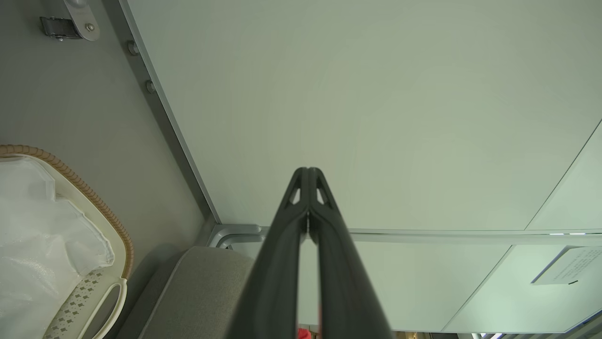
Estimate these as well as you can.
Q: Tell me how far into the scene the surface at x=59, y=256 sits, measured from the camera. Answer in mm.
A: That's 360 mm.
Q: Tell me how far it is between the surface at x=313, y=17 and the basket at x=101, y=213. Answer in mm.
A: roughly 533 mm
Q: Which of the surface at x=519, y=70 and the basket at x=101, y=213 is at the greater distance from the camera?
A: The surface at x=519, y=70 is the more distant one.
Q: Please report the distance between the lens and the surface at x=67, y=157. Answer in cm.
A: It's 42.9 cm away.
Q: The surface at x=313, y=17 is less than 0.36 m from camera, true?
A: no
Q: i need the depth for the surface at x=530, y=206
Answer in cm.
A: It's about 72.2 cm away.
